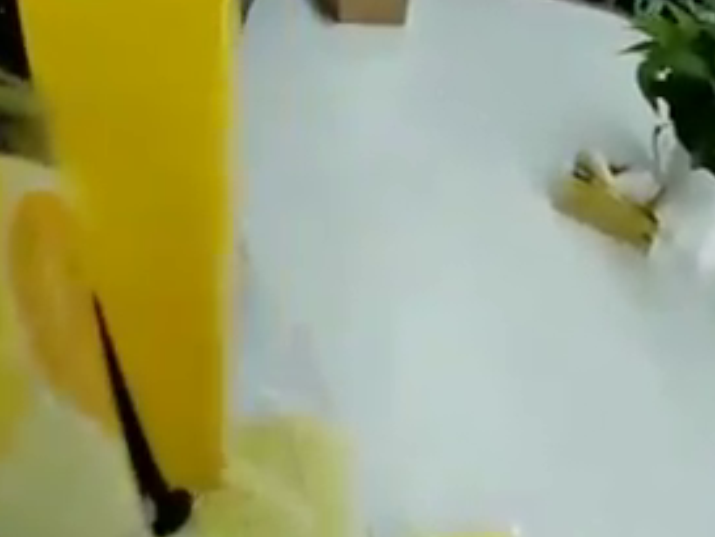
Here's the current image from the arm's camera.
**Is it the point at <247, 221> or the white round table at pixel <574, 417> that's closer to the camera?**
white round table at pixel <574, 417>

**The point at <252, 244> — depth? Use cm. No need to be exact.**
56

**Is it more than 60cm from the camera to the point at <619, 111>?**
Yes

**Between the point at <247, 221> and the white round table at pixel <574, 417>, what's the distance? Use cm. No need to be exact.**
39

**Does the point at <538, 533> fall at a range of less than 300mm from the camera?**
No

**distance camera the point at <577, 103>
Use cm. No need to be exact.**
94

